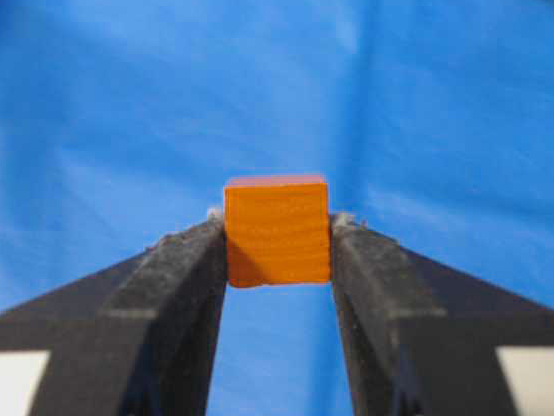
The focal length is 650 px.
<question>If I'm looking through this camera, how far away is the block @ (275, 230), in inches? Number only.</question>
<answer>6.1</answer>
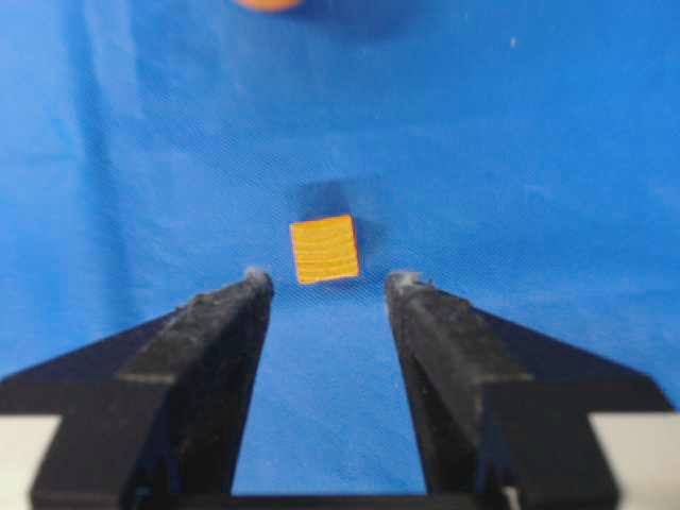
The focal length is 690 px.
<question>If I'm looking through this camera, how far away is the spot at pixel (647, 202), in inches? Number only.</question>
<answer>11.7</answer>
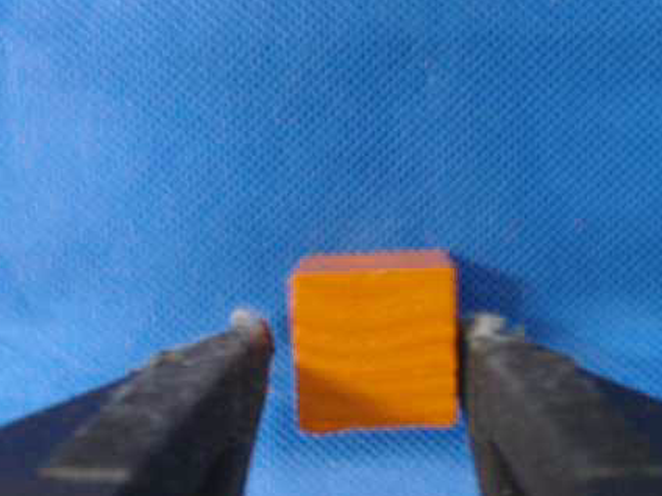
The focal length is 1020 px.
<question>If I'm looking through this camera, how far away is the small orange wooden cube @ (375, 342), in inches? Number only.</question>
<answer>6.4</answer>
